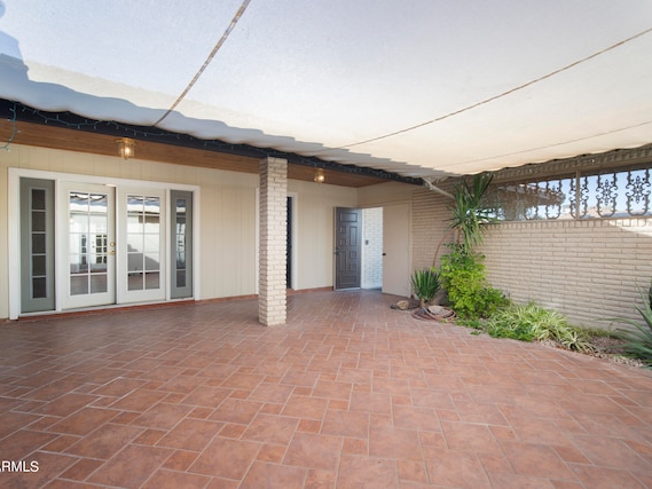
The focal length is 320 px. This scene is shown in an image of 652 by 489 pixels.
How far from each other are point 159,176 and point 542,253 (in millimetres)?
6496

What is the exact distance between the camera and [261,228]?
15.4ft

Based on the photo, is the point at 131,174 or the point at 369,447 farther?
the point at 131,174

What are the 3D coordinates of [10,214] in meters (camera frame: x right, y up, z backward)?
(-4.59, 0.43, -4.56)

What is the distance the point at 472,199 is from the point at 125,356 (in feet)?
17.6

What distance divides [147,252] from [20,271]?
169cm

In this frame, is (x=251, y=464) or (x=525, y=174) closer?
(x=251, y=464)

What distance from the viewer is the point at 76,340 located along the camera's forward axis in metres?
3.85

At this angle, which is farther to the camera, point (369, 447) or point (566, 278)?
point (566, 278)

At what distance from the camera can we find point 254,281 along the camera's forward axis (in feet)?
22.1

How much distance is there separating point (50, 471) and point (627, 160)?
6.30 metres

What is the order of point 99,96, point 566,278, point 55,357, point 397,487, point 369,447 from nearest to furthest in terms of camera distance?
point 397,487 → point 369,447 → point 99,96 → point 55,357 → point 566,278

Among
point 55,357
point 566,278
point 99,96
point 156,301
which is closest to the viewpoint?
point 99,96

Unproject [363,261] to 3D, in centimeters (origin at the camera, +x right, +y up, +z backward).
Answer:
(99, -45, -834)

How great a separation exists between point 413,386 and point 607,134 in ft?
10.3

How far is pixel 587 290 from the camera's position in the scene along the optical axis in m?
4.41

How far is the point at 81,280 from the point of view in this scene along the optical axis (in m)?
5.16

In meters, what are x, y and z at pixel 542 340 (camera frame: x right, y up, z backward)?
(2.79, -1.24, -4.11)

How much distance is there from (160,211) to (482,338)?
223 inches

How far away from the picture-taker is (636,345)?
350cm

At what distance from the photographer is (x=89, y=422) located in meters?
2.19

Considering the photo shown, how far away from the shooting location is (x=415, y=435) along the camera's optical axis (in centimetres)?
211

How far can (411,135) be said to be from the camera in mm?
3319
